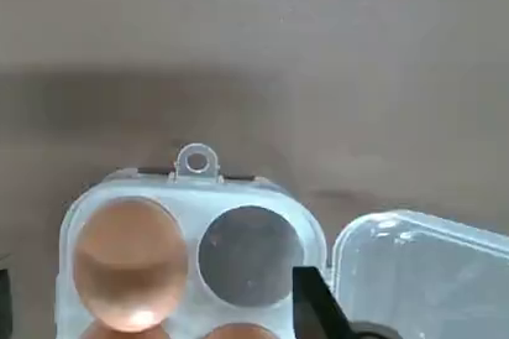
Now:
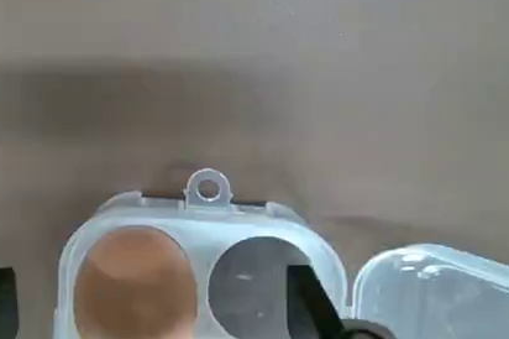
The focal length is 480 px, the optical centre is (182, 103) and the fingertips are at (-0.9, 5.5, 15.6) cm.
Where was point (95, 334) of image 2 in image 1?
[94, 295]
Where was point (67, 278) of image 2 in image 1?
[67, 247]
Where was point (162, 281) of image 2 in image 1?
[154, 247]
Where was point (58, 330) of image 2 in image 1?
[60, 295]
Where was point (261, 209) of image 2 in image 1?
[247, 181]
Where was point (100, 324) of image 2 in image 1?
[98, 286]
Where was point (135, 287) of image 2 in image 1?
[129, 254]
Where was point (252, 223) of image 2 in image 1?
[239, 193]
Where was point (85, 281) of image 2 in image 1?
[84, 248]
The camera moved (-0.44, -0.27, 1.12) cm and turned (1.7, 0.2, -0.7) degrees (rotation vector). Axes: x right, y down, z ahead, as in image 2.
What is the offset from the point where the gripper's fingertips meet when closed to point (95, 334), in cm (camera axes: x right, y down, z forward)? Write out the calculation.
Same point in image 1: (94, 295)
Lens distortion: small
Without the rotation = (94, 295) rotated by (-1.7, -0.2, 0.7) degrees = (89, 311)
Disparity in y = 311 - 334 = -23 px
Pixels from centre = 311 - 103 = 208 px
Depth = (focal length × move down - pixels from centre × move ahead) / disparity = (480 × (-0.27) - 208 × 1.12) / (-23) = (-129.6 - 232.96) / (-23) = -362.56 / (-23) = 15.8 cm
Right of the camera = (x - centre x) × depth / focal length = (95 - 182) × 15.8 / 480 = -2.9 cm
Down from the camera = (y - centre y) × depth / focal length = (334 - 103) × 15.8 / 480 = 7.6 cm
Offset = (right, down, depth) - fingertips = (-2.9, 7.6, 15.8) - (-0.9, 5.5, 15.6) = (-2.0, 2.1, 0.2) cm
Between the fingers? no
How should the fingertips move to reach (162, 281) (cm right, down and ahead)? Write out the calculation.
Same point in image 1: (154, 247)
Lens distortion: small
Without the rotation = (154, 247) rotated by (-1.7, -0.2, 0.7) degrees = (150, 262)
Disparity in y = 262 - 281 = -19 px
Pixels from centre = 262 - 103 = 159 px
Depth = (focal length × move down - pixels from centre × move ahead) / disparity = (480 × (-0.27) - 159 × 1.12) / (-19) = (-129.6 - 178.08) / (-19) = -307.68 / (-19) = 16.2 cm
Right of the camera = (x - centre x) × depth / focal length = (162 - 182) × 16.2 / 480 = -0.7 cm
Down from the camera = (y - centre y) × depth / focal length = (281 - 103) × 16.2 / 480 = 6.0 cm
Offset = (right, down, depth) - fingertips = (-0.7, 6.0, 16.2) - (-0.9, 5.5, 15.6) = (0.2, 0.5, 0.6) cm
Between the fingers? maybe
